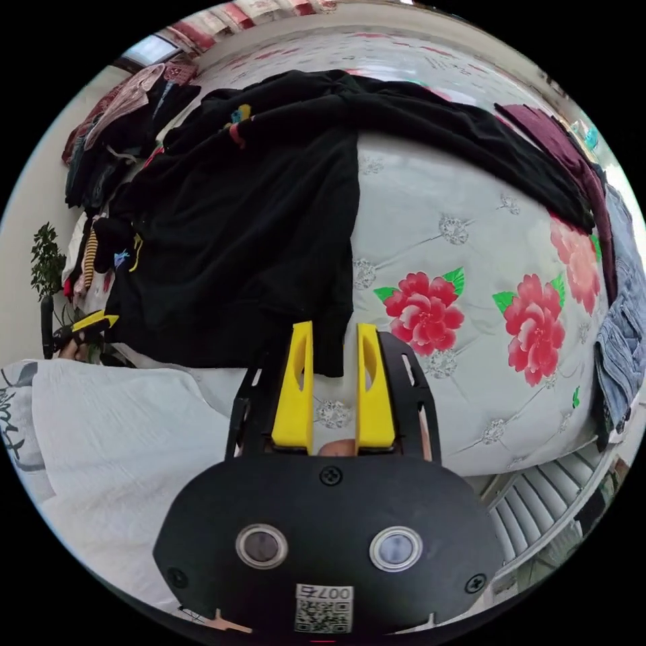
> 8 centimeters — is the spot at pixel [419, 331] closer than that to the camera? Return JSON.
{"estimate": false}
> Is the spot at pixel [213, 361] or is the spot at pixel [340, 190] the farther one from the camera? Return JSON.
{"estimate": "spot at pixel [213, 361]"}
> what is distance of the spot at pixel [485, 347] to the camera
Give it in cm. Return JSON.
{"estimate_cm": 15.3}
